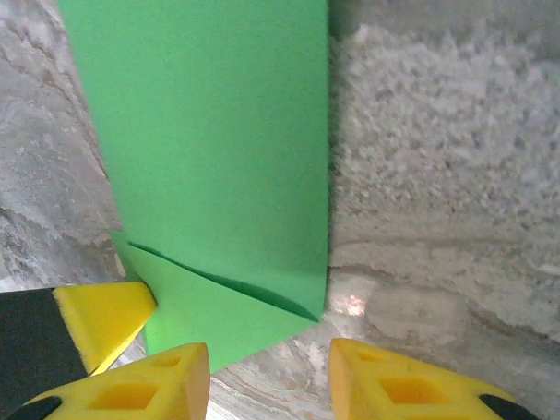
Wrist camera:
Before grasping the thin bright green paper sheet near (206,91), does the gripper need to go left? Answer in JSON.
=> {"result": true}
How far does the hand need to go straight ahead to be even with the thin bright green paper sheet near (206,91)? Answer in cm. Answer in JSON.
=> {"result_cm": 4.0}
